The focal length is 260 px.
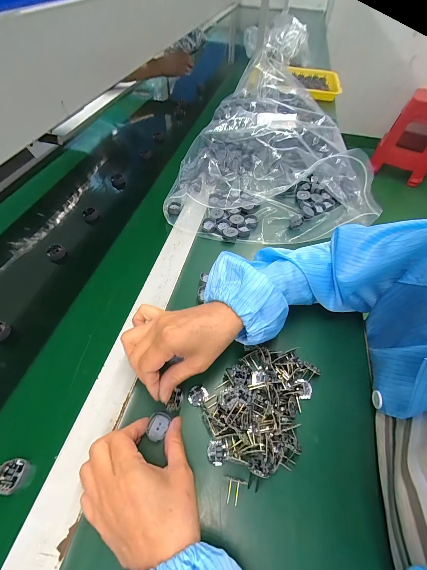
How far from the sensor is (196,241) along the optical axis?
48.0 cm

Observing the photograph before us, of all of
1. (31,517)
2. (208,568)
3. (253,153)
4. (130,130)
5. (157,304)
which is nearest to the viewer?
(208,568)

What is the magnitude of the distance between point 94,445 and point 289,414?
0.700 ft

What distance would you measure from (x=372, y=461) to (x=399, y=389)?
8.7 cm

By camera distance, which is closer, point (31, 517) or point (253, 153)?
point (31, 517)

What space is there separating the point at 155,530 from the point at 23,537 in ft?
0.460

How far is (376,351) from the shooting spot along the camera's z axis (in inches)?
13.34

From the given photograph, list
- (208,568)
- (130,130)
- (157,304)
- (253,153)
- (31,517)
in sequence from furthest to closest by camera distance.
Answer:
(130,130) > (253,153) > (157,304) > (31,517) > (208,568)

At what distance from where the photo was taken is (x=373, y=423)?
0.306 meters

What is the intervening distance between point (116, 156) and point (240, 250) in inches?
36.21

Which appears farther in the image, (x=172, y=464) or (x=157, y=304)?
(x=157, y=304)

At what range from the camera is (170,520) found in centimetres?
20.3

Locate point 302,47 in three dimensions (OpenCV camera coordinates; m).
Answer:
(0.352, -0.938, 1.013)

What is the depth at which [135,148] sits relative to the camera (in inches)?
43.32

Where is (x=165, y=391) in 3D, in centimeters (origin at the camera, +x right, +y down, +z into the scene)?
(-5.1, 11.4, 27.3)

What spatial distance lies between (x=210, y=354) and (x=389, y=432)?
214 mm

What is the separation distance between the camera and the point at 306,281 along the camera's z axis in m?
0.339

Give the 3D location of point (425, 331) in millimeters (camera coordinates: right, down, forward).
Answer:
(228, 50, 275)

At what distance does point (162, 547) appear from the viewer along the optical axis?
194 millimetres

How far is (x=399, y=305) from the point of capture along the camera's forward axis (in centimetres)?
29.8

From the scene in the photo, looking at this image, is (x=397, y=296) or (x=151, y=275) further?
(x=151, y=275)

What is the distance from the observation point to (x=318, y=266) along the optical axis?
344 millimetres

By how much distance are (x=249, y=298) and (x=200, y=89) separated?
104.8 cm
